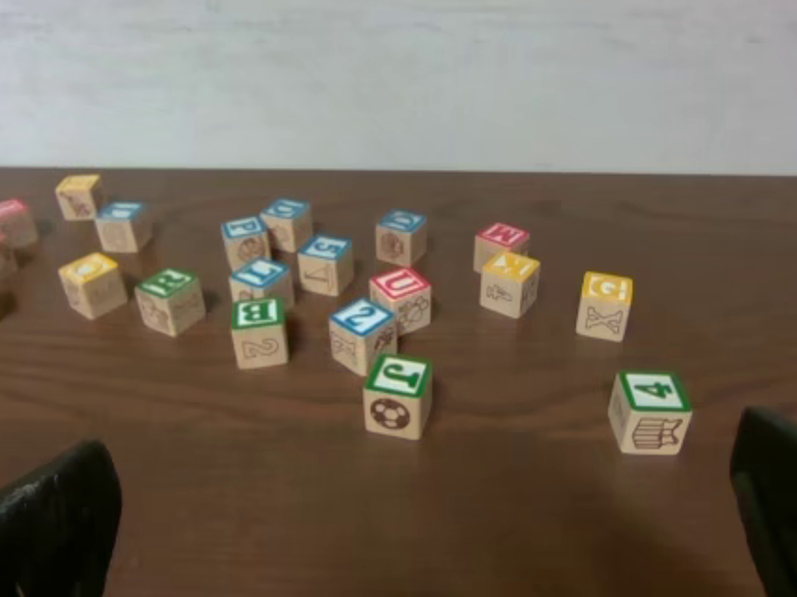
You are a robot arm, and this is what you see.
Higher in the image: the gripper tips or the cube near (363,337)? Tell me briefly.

The cube near (363,337) is higher in the image.

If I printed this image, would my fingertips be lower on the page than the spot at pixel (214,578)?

No.

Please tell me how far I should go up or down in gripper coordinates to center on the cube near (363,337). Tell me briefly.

Move the gripper 11.4 centimetres down.

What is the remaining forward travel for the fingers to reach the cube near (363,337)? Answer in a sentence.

Ignoring sideways offset, the cube near (363,337) is ahead of the fingertips along the gripper's pointing direction by 22.4 centimetres.

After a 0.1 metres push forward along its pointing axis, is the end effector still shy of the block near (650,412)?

Yes

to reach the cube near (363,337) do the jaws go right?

No

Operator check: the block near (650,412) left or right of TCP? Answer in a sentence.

With the gripper as reference, the block near (650,412) sits to the right.

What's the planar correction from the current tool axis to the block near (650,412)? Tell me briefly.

Move the gripper 11.8 centimetres right and 12.0 centimetres down.

